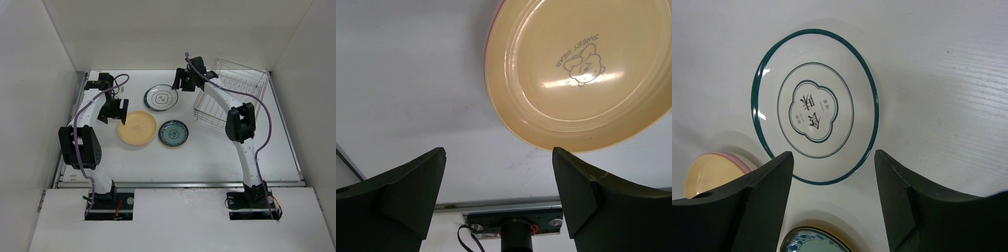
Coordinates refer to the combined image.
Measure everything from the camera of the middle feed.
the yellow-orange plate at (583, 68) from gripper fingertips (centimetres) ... 13
